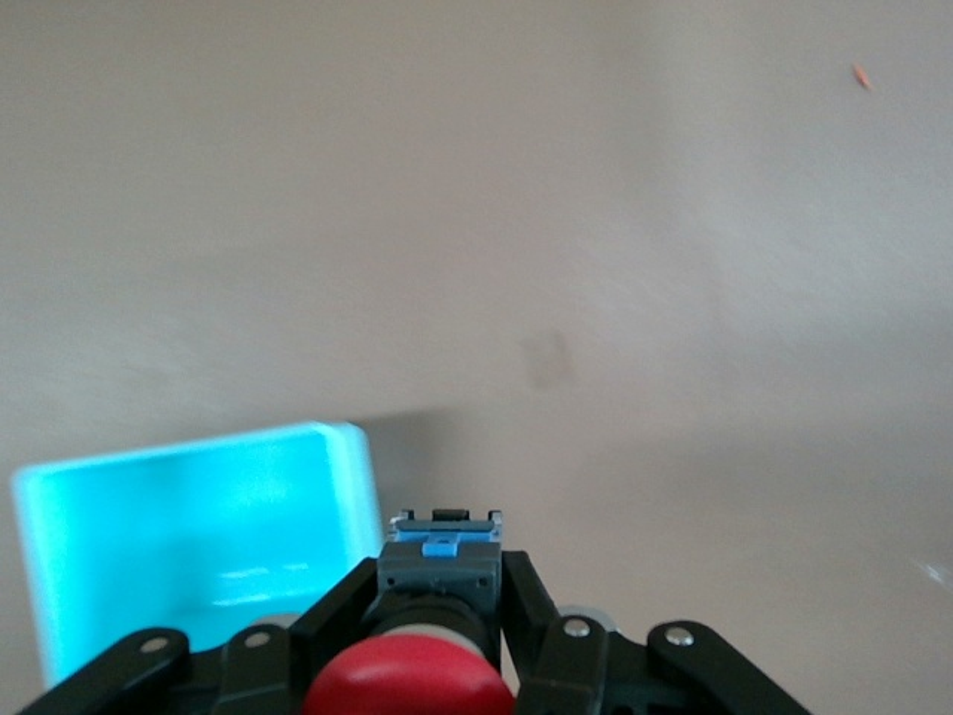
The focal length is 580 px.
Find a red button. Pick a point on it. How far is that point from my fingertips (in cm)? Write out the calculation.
Where the fingertips would meet: pixel (444, 582), depth ≈ 16.4 cm
Red button: pixel (405, 679), depth ≈ 9.3 cm
Forward = object depth - fingertip depth = 9.3 - 16.4 = -7.1 cm
Right of the fingertips ≈ -0.2 cm
Down from the fingertips ≈ -1.1 cm
Distance = sqrt(forward^2 + right^2 + down^2) = sqrt((-7.1)^2 + (-0.2)^2 + (-1.1)^2) = 7.2 cm
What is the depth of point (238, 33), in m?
0.31
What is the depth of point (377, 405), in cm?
31.7
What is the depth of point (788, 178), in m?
0.31
